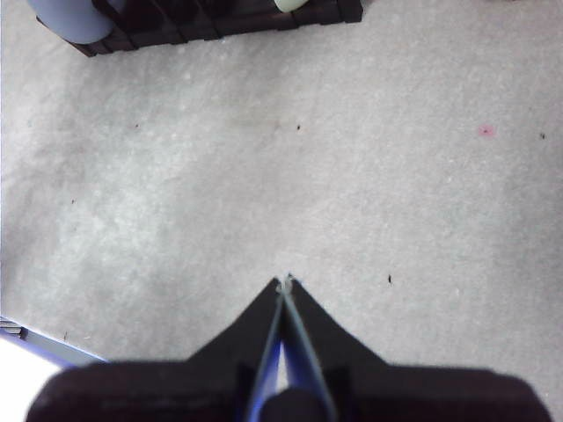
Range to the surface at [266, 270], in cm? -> 34.7 cm.
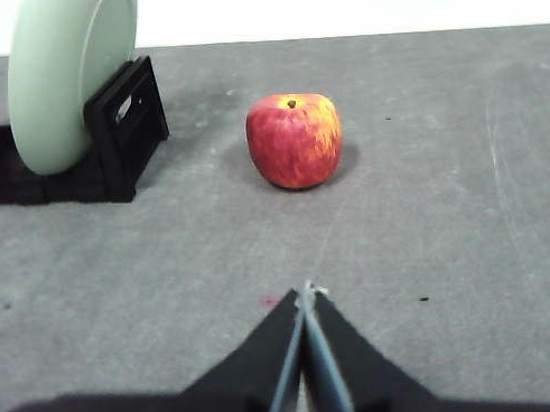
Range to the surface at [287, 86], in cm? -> 57.3 cm.
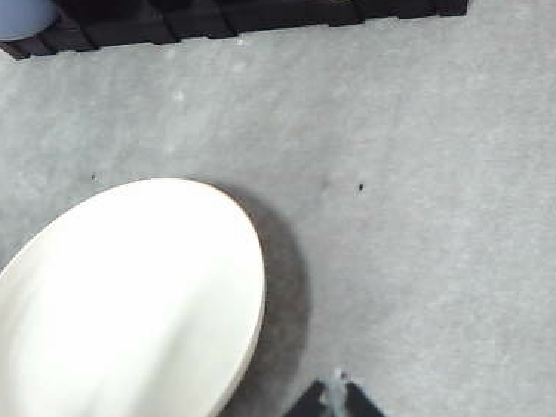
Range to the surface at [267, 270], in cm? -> 39.0 cm.
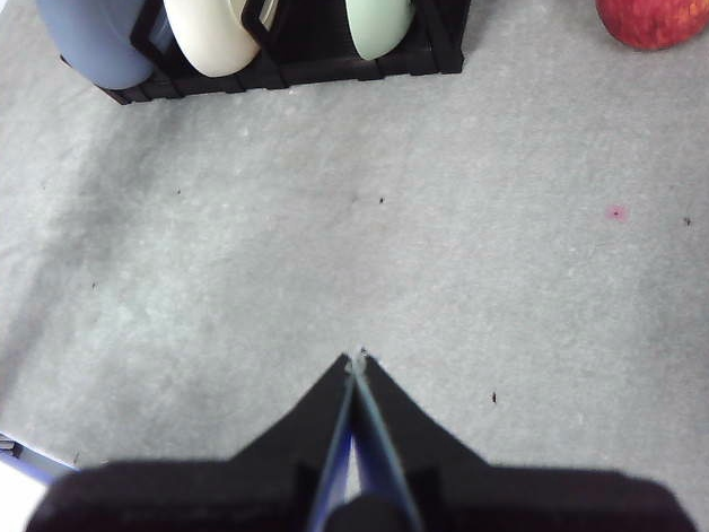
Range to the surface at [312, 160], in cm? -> 43.1 cm.
